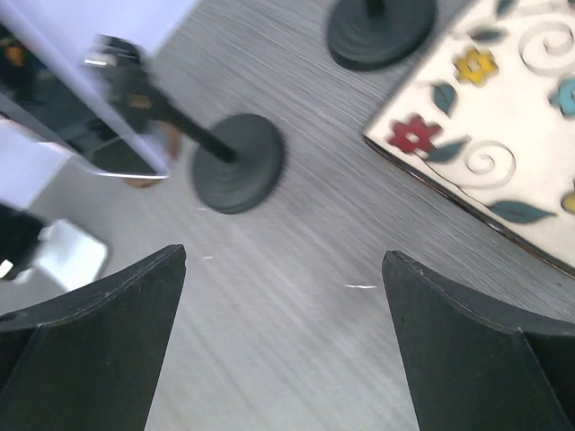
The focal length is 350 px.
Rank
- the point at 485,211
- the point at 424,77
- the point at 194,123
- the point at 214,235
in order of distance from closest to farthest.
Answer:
the point at 485,211
the point at 194,123
the point at 424,77
the point at 214,235

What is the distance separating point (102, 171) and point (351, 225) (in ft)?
0.684

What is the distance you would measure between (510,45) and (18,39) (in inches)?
13.45

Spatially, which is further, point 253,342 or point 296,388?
point 253,342

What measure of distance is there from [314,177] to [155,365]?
0.817 ft

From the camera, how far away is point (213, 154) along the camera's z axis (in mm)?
341

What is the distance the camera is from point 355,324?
29.1cm

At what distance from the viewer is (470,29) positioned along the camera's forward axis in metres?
0.305

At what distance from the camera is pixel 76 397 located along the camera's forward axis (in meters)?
0.075

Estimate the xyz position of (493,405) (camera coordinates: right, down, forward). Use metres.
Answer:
(0.042, 0.039, 0.071)

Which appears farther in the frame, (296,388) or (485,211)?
(296,388)

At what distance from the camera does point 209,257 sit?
360mm

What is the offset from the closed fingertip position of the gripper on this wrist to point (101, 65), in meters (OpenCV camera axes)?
(-0.100, -0.100, 0.042)

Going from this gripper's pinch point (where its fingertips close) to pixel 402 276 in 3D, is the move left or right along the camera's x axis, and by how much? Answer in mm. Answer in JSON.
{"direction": "right", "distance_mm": 43}

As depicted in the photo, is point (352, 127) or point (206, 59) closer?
point (352, 127)

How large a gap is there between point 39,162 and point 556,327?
2.179ft

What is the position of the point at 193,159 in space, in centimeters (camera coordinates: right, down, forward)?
(-10.4, -6.1, 38.4)

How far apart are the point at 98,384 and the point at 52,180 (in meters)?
0.512

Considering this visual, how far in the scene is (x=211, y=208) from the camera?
371 mm

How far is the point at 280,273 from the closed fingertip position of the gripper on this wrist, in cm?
18.1

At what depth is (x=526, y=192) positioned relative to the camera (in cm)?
25.9

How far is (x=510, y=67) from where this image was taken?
0.288 m

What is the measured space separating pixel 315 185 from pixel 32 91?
22.6 centimetres

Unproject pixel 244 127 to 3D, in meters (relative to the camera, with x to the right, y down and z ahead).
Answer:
(-0.046, -0.092, 0.368)

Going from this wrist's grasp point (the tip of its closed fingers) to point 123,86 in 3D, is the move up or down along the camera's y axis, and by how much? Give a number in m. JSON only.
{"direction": "up", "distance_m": 0.089}

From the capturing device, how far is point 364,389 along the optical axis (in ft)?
0.903

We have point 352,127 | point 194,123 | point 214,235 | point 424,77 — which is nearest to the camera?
point 194,123
